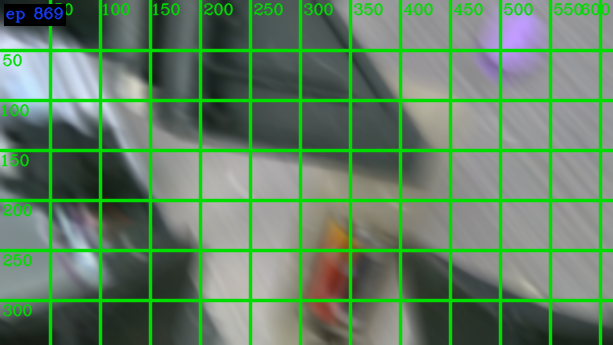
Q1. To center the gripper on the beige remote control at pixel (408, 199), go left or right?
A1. right

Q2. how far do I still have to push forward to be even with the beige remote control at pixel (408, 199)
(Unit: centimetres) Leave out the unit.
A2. 0.8

